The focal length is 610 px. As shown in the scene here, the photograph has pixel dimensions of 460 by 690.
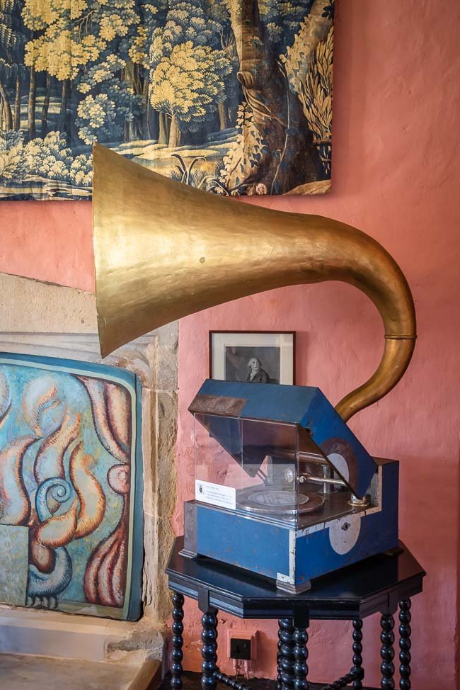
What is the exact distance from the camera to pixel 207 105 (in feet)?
7.50

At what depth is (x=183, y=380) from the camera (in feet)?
7.77

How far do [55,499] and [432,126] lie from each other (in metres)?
2.03

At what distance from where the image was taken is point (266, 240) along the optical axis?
1710 mm

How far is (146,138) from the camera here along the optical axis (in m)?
2.33

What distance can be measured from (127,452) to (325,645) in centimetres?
105

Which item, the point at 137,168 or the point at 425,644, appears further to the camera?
the point at 425,644

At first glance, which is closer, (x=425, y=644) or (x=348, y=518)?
(x=348, y=518)

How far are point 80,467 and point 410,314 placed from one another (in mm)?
1426

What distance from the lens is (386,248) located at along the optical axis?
2230 mm

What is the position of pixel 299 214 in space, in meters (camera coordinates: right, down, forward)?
(0.20, -0.39, 1.81)

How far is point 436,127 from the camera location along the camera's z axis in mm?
2180

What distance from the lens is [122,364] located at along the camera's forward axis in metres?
2.41

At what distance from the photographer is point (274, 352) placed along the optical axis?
2295 mm

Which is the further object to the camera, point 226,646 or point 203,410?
point 226,646

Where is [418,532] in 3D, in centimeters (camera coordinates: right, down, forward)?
(69, 69, 224)

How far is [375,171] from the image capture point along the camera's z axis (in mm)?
2232

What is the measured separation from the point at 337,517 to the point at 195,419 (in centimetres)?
50

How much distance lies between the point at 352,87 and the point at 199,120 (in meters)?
0.58

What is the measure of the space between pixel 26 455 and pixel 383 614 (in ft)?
4.90

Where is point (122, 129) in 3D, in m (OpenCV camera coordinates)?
(-0.41, -0.82, 2.34)
